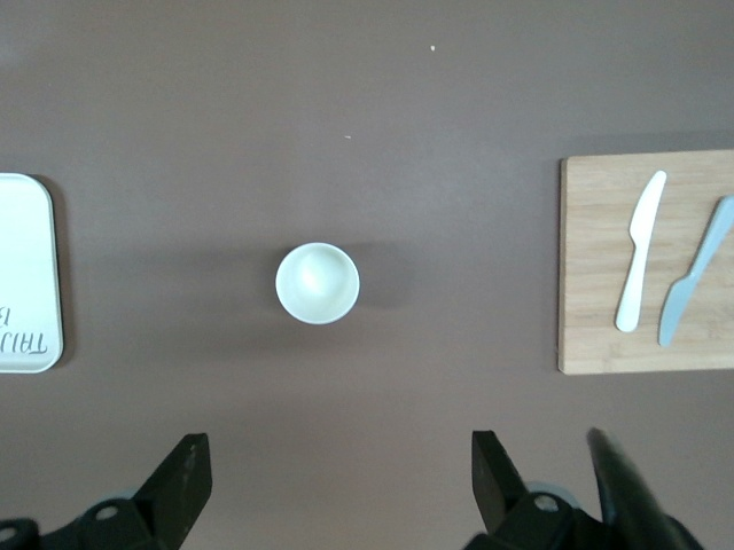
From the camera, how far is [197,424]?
0.514 meters

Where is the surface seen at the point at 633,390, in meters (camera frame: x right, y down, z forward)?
(0.304, 0.131, 0.507)

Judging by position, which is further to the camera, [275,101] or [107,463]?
[107,463]

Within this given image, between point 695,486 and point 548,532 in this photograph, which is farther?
point 695,486

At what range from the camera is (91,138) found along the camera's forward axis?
47.3cm

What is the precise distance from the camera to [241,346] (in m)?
0.502

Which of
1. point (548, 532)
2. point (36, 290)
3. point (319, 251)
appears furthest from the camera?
point (36, 290)

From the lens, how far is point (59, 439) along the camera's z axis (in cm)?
51.7

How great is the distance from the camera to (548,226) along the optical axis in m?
0.484

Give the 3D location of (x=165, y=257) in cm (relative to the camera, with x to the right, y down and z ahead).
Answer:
(-22.6, -2.2, 49.0)

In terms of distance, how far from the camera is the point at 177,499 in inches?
4.87

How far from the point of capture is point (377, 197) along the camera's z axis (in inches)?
18.94

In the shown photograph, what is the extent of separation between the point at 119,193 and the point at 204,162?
0.100 meters

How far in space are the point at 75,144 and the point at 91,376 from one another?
25.9 cm

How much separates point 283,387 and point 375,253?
0.611 ft

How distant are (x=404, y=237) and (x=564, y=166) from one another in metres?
0.185

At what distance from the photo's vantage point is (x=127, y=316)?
1.635 feet
